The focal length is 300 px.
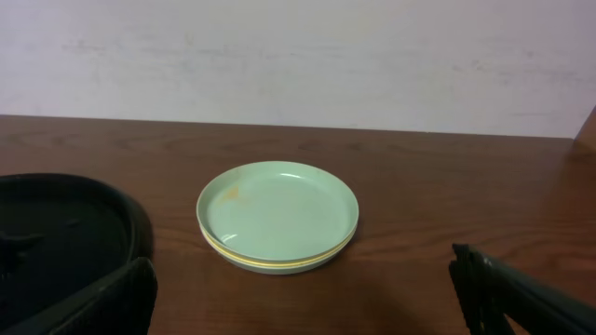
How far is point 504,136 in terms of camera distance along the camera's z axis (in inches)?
23.48

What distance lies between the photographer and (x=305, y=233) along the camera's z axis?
1.098 ft

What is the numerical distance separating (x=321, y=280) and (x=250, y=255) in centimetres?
7.3

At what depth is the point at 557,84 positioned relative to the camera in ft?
1.800

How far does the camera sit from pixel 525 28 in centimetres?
50.3

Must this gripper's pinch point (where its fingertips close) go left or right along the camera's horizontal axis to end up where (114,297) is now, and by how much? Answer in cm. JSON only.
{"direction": "left", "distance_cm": 4.5}

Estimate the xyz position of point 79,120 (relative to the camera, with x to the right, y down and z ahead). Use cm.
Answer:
(-43.3, -9.2, 60.0)

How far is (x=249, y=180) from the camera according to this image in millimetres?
397

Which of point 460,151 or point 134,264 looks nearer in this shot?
point 134,264

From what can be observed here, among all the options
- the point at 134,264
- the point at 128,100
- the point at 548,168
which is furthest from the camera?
the point at 128,100

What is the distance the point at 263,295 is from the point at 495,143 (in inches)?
20.89

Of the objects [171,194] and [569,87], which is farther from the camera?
[569,87]

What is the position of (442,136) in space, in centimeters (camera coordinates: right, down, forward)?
(28.8, -5.8, 58.7)

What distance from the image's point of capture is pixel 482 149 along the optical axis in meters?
0.545

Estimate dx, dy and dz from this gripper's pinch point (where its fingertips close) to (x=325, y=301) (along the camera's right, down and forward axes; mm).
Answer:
(27, 87, 177)

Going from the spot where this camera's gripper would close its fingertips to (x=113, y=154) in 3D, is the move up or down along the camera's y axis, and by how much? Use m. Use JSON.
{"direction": "up", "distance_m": 0.055}

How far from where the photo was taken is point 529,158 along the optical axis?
522 millimetres

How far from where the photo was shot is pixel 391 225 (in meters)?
0.361

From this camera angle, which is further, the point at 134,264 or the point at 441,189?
the point at 441,189

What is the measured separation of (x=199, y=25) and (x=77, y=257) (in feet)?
1.333

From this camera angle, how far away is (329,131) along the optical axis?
0.587m

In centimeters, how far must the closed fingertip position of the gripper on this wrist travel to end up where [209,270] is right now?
23.0

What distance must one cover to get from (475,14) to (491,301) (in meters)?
0.564

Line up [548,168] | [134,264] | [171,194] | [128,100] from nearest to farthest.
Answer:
[134,264]
[171,194]
[548,168]
[128,100]

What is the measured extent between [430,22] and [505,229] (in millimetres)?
349

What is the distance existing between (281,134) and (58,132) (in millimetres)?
412

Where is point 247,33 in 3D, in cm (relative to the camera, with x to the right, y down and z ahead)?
(-8.4, -23.3, 52.6)
